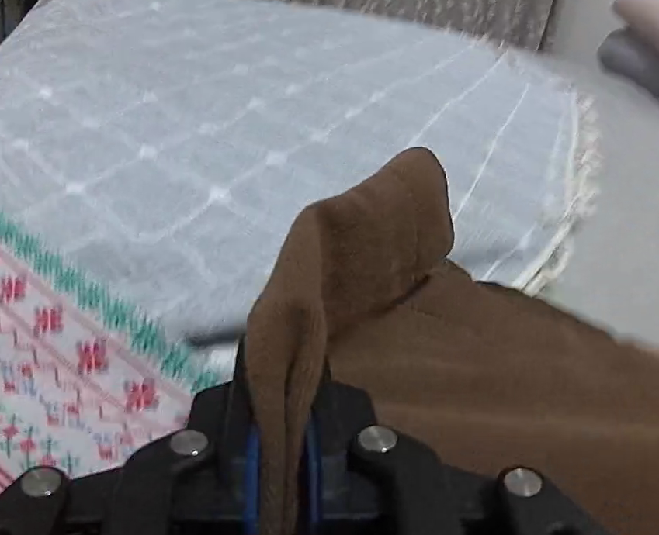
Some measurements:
- In this picture, how far from the camera is point (x=74, y=71) (inches)? Number only.
= 15.8
- What's the depth to the pale blue checked throw at pixel (x=234, y=129) (inches)? Number only.
= 15.0
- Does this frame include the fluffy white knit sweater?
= no
